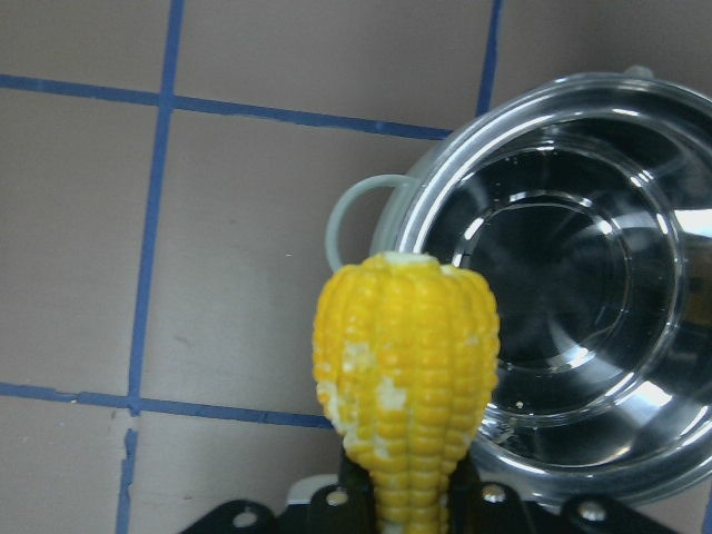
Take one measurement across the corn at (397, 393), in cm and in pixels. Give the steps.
True size ≈ 4.6 cm
Edges: (317, 393), (490, 393)
Apparent size = 490 − 317 = 173 px
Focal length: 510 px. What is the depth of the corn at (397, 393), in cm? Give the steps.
Depth = focal length × true size ÷ apparent size = 510 × 4.6 ÷ 173 = 13.6 cm
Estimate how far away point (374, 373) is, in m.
0.127
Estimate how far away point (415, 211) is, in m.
0.254
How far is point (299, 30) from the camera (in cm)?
38.7
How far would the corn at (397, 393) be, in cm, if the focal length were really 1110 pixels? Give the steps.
Depth = focal length × true size ÷ apparent size = 1110 × 4.6 ÷ 173 = 29.5 cm
